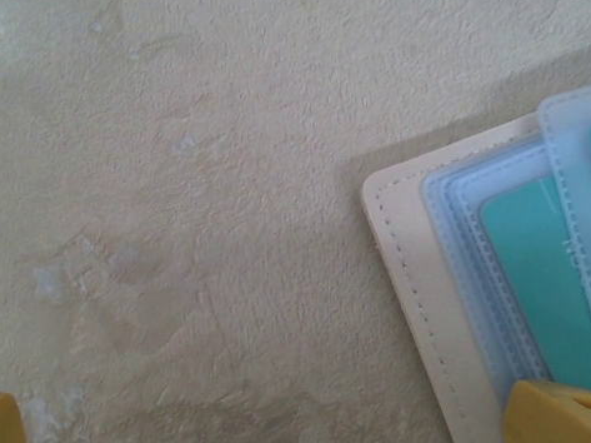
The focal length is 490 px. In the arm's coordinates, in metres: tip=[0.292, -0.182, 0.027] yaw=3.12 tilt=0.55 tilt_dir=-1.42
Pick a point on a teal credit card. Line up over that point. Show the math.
Teal credit card: at (524, 219)
Spot straight below the gripper: (263, 392)
Error right in the image ≈ 0.050 m
Error up in the image ≈ 0.036 m
Image right, in the arm's axes = (cos(yaw), sin(yaw)) = (cos(3.12), sin(3.12)) = (-1.000, 0.022)
Image up, in the arm's axes = (-sin(yaw), cos(yaw)) = (-0.022, -1.000)
Move = error right × image right + error up × image up = 0.050 × (-1.000, 0.022) + 0.036 × (-0.022, -1.000) = (-0.051, -0.035) m
Target = tip + move = (0.292, -0.182) + (-0.051, -0.035) = (0.241, -0.217) m
Length of the move = √((-0.051)² + (-0.035)²) = 0.062 m
Lined up to begin with (within 0.02 m)? 0.062 ≥ 0.02, so no
